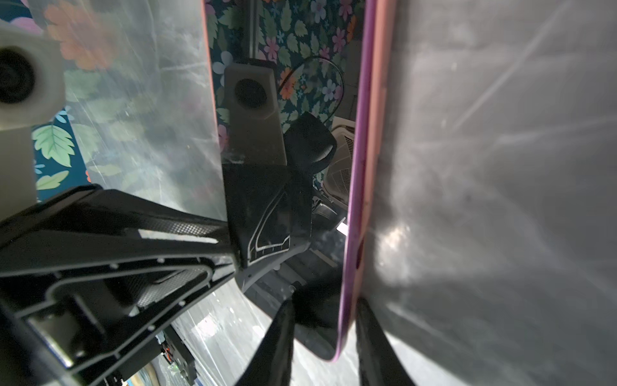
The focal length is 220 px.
range to the spot at pixel (431, 49) (centimeters): 5.5
the spot at pixel (144, 217) compared to the spot at pixel (79, 165), nearer: spot at pixel (144, 217)
farther from lens, the spot at pixel (358, 298) or the spot at pixel (396, 358): spot at pixel (358, 298)
lens-to-spot at pixel (398, 91) distance (centimeters): 6.2
distance camera to the spot at pixel (263, 317) (centimeters): 15.2
direct distance the spot at pixel (431, 49)–the spot at pixel (398, 91) (centimeters): 1.2
